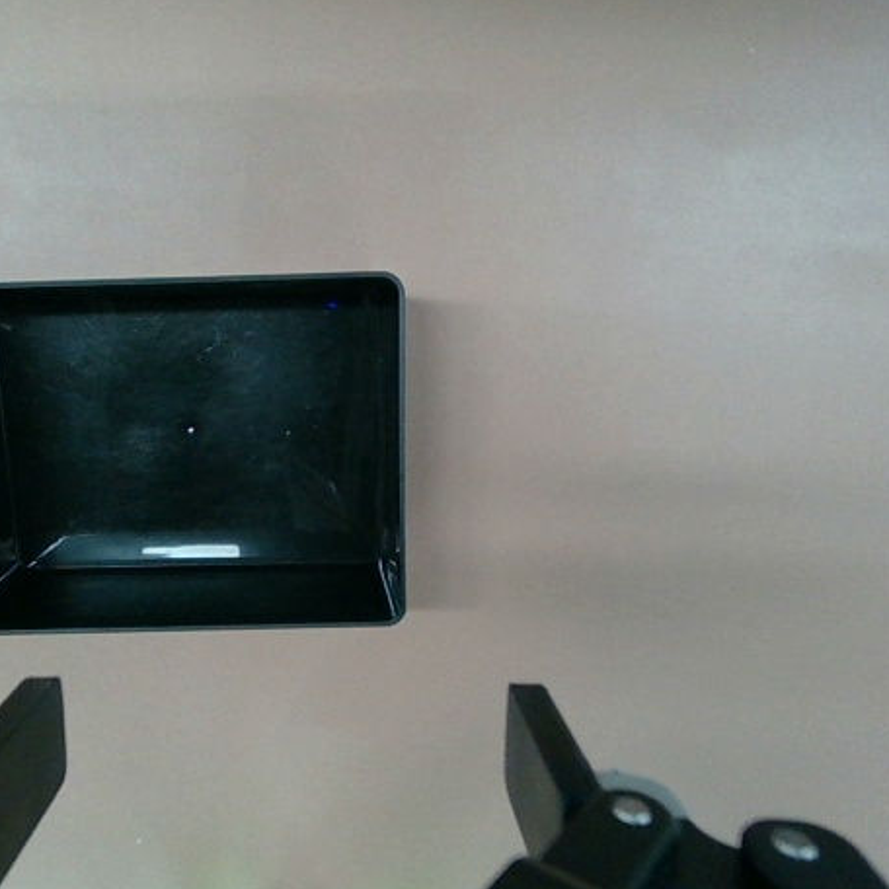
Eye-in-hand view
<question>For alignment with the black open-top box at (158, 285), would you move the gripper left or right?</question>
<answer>Should be left.</answer>
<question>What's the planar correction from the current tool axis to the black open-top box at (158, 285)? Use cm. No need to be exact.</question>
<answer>The gripper should go 11 cm left and 12 cm up.</answer>
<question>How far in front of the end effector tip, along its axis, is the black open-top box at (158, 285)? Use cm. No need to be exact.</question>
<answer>Roughly 37 cm.</answer>
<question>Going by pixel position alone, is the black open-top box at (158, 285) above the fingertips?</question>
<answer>Yes.</answer>
